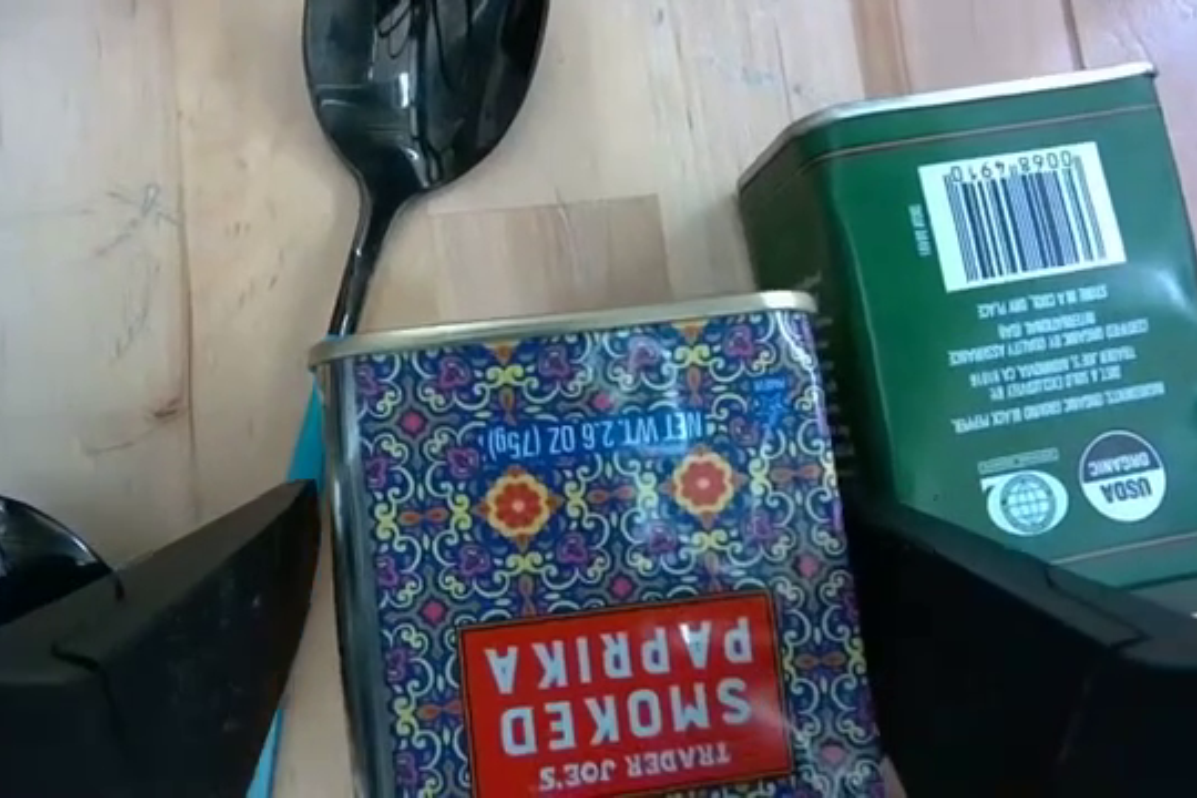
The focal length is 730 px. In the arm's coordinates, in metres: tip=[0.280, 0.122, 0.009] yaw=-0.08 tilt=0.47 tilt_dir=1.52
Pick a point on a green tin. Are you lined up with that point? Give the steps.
Green tin: pixel (974, 291)
Spot straight below the gripper: (574, 524)
Gap right in the image ≈ 0.051 m
Gap up in the image ≈ 0.031 m
Image right, in the arm's axes = (cos(yaw), sin(yaw)) = (cos(-0.08), sin(-0.08)) = (0.997, -0.080)
Image up, in the arm's axes = (-sin(yaw), cos(yaw)) = (0.080, 0.997)
Move = gap right * image right + gap up * image up = 0.051 * (0.997, -0.080) + 0.031 * (0.080, 0.997) = (0.053, 0.027) m
Target = tip + move = (0.280, 0.122) + (0.053, 0.027) = (0.333, 0.149) m
Distance to move = sqrt(0.053^2 + 0.027^2) = 0.059 m
Lined up (within 0.02 m)? 0.059 >= 0.02, so no
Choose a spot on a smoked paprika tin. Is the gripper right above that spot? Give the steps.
Smoked paprika tin: pixel (623, 557)
Spot straight below the gripper: (574, 524)
Gap right in the image ≈ 0.003 m
Gap up in the image ≈ -0.003 m
Image right, in the arm's axes = (cos(yaw), sin(yaw)) = (cos(-0.08), sin(-0.08)) = (0.997, -0.080)
Image up, in the arm's axes = (-sin(yaw), cos(yaw)) = (0.080, 0.997)
Move = gap right * image right + gap up * image up = 0.003 * (0.997, -0.080) + (-0.003) * (0.080, 0.997) = (0.003, -0.003) m
Target = tip + move = (0.280, 0.122) + (0.003, -0.003) = (0.283, 0.119) m
Distance to move = sqrt(0.003^2 + (-0.003)^2) = 0.004 m
Lined up (within 0.02 m)? 0.004 < 0.02, so yes
